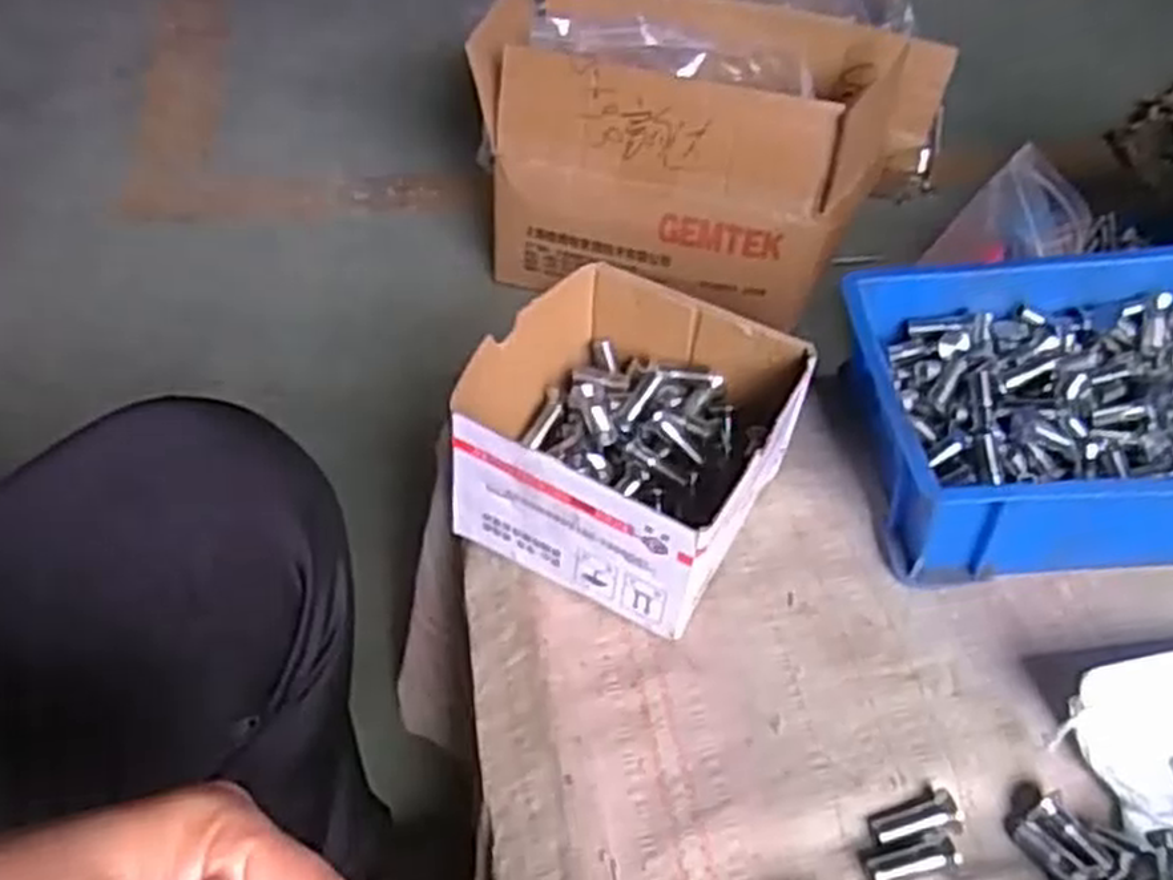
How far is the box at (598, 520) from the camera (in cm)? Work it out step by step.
Endpoints: (683, 293), (541, 577)
Physical span ≈ 15.8 cm
Span in pixels = sqrt((683 - 541)^2 + (577 - 293)^2) = 318 px
Focal length ≈ 1050 px
Depth = focal length * physical span / span in pixels = 1050 * 15.8 / 318 = 52.2 cm
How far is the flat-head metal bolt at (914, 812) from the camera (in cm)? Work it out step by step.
Endpoints: (867, 827), (956, 802)
Physical span ≈ 3.9 cm
Span in pixels = sqrt((956 - 867)^2 + (827 - 802)^2) = 92 px
Depth = focal length * physical span / span in pixels = 1050 * 3.9 / 92 = 44.5 cm
